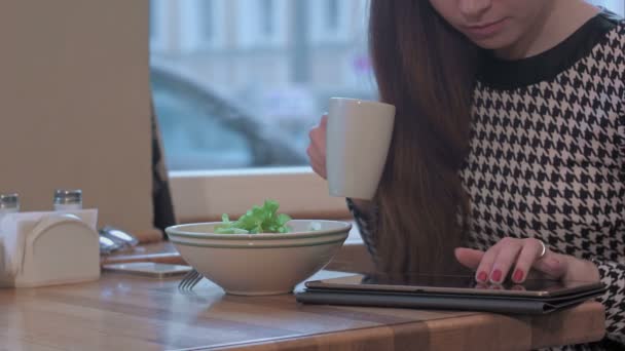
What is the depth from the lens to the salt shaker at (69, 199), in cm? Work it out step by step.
Opposite edges: (53, 199), (82, 199)
Physical span across the line of sight: about 3.5 cm
Apparent span = 82 - 53 = 29 px
Focal length: about 1650 px
Distance = focal length * physical span / apparent span = 1650 * 3.5 / 29 = 199.1 cm
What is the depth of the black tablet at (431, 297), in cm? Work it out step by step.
Opposite edges: (298, 291), (591, 297)
Physical span across the line of sight: about 28.9 cm
Apparent span = sqrt((591 - 298)^2 + (297 - 291)^2) = 293 px
Distance = focal length * physical span / apparent span = 1650 * 28.9 / 293 = 162.7 cm
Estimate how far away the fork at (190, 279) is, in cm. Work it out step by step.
Opposite edges: (198, 272), (180, 290)
Physical span across the line of sight: about 2.8 cm
Apparent span = sqrt((198 - 180)^2 + (290 - 272)^2) = 25 px
Distance = focal length * physical span / apparent span = 1650 * 2.8 / 25 = 184.8 cm
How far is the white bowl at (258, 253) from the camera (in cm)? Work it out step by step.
Opposite edges: (166, 233), (351, 229)
Physical span across the line of sight: about 19.1 cm
Apparent span = sqrt((351 - 166)^2 + (233 - 229)^2) = 185 px
Distance = focal length * physical span / apparent span = 1650 * 19.1 / 185 = 170.4 cm
